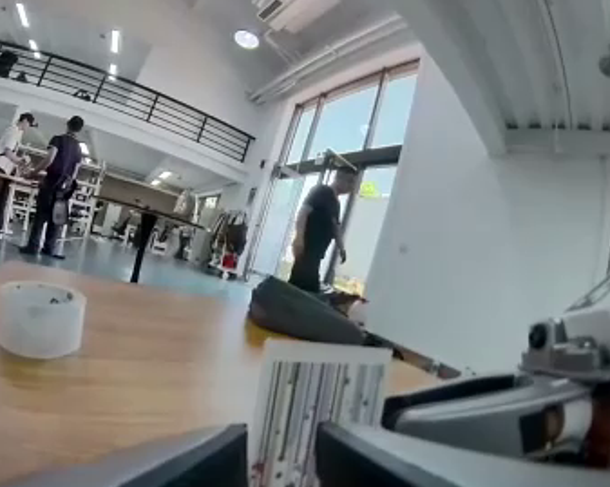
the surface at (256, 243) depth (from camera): 5.19 m
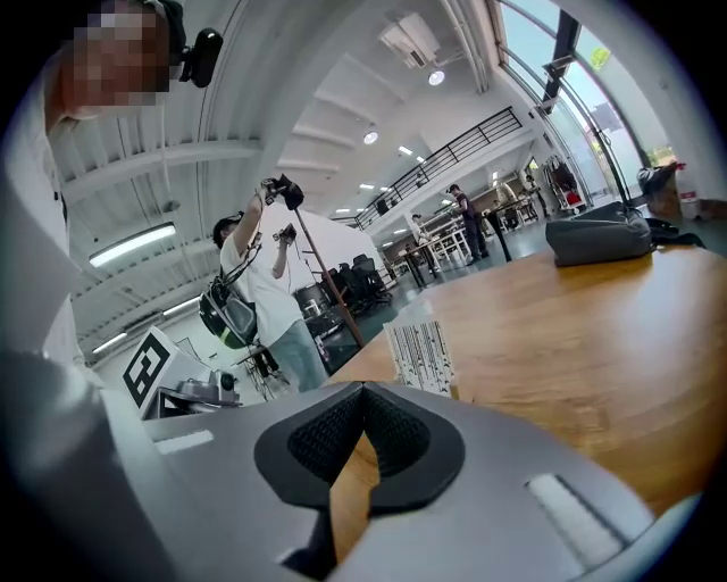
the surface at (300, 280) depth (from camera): 3.03 m
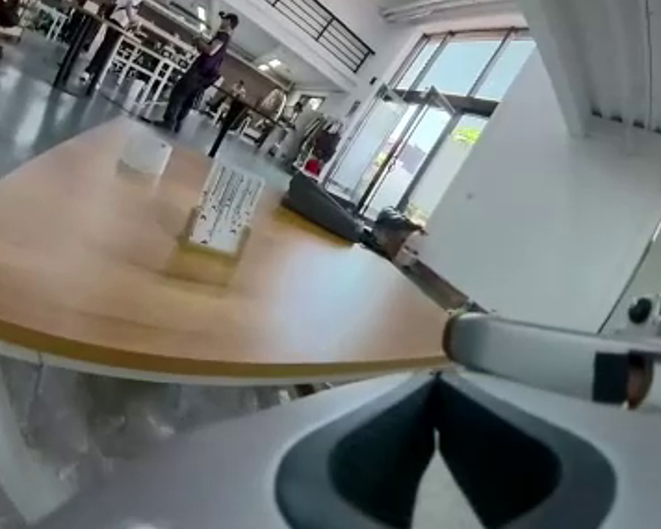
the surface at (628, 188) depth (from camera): 1.54 m
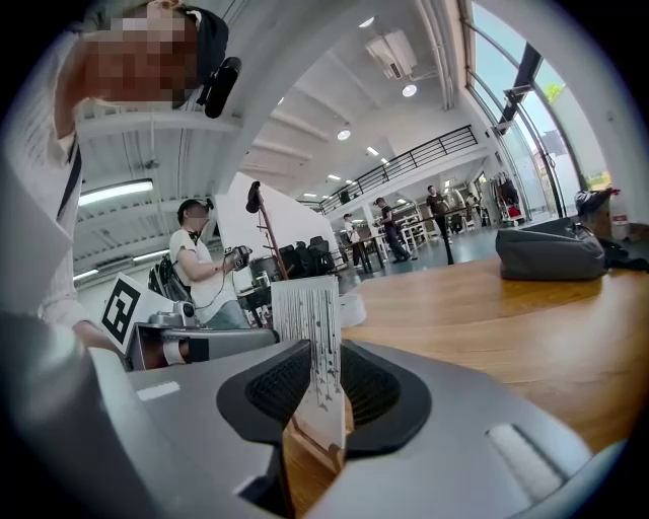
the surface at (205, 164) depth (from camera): 1.75 m
